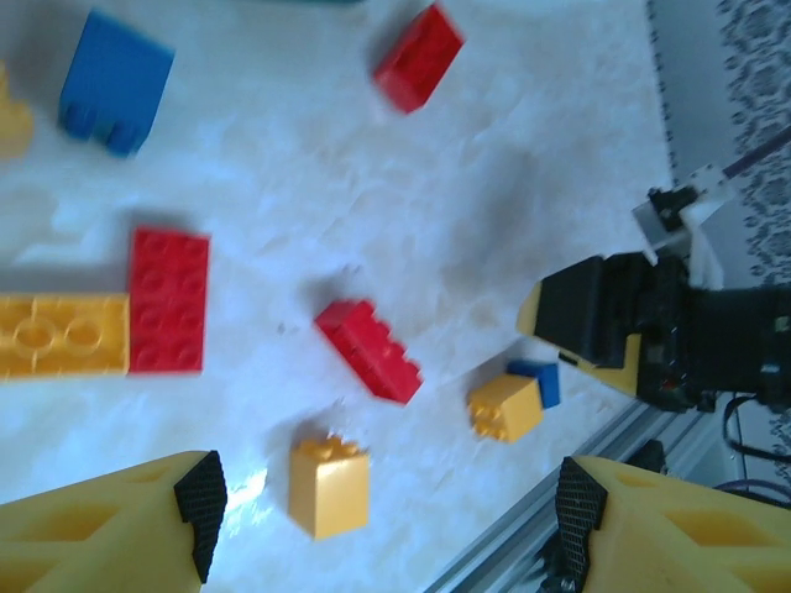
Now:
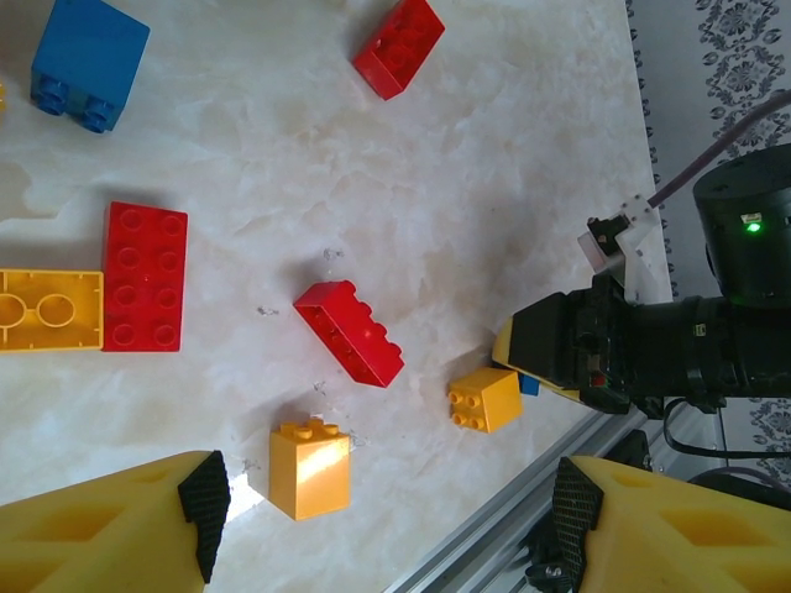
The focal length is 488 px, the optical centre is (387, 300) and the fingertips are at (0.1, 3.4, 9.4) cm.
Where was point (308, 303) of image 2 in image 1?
[327, 321]
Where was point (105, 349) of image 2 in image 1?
[131, 372]
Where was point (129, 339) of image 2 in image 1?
[153, 361]
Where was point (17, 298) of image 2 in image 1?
[46, 325]
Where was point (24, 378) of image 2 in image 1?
[52, 403]
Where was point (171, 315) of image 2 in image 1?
[194, 337]
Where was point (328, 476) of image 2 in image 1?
[347, 493]
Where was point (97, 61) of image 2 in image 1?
[123, 88]
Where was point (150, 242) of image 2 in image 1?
[174, 265]
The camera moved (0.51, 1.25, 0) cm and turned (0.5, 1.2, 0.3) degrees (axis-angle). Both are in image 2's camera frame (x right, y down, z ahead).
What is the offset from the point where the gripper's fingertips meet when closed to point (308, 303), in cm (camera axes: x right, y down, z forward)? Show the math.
Same point in image 1: (327, 321)
Lens distortion: small
Corrected for the turn = (327, 321) rotated by (-0.5, -1.2, -0.3) degrees = (317, 326)
Shift in y = 326 - 303 = 23 px
Pixels from centre = 326 - 300 = 26 px
Depth = (focal length · move down - pixels from centre · move ahead) / shift = (488 · 1.25 - 26 · 0) / 23 = (610 - 0) / 23 = 610 / 23 = 26.5 cm
Right of the camera = (x - centre x) · depth / focal length = (308 - 387) · 26.5 / 488 = -4.3 cm
Down from the camera = (y - centre y) · depth / focal length = (303 - 300) · 26.5 / 488 = 0.2 cm
Offset = (right, down, depth) - fingertips = (-4.3, 0.2, 26.5) - (0.1, 3.4, 9.4) = (-4.4, -3.2, 17.1) cm
Is that point where the fingertips would close? no
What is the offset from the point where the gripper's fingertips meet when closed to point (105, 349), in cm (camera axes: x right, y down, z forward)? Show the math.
Same point in image 1: (131, 372)
Lens distortion: small
Corrected for the turn = (131, 372) rotated by (-0.5, -1.2, -0.3) degrees = (118, 379)
Shift in y = 379 - 349 = 30 px
Pixels from centre = 379 - 300 = 79 px
Depth = (focal length · move down - pixels from centre · move ahead) / shift = (488 · 1.25 - 79 · 0) / 30 = (610 - 0) / 30 = 610 / 30 = 20.3 cm
Right of the camera ≈ -11.9 cm
Down from the camera ≈ 2.0 cm
Offset = (right, down, depth) - fingertips = (-11.9, 2.0, 20.3) - (0.1, 3.4, 9.4) = (-12.0, -1.4, 10.9) cm
Is that point where the fingertips would close? no
